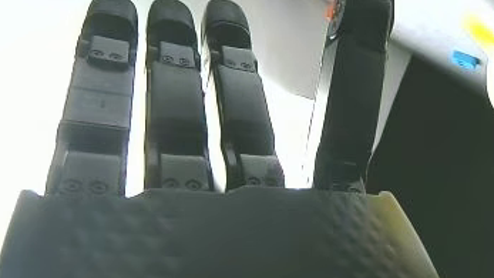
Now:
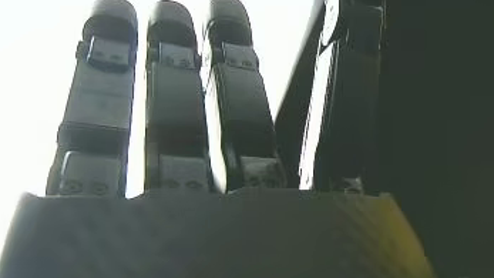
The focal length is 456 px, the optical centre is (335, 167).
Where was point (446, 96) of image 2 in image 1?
out of view
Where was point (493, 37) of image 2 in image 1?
out of view
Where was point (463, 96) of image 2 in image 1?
out of view
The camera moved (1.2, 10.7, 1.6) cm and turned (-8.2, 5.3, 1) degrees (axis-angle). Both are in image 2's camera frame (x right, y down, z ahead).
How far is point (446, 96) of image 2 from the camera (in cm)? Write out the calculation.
Match in image 1: out of view, so can't triangulate
Estimated depth: about 75.1 cm
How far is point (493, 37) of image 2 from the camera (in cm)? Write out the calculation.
Match in image 1: out of view, so can't triangulate
Estimated depth: about 76.0 cm
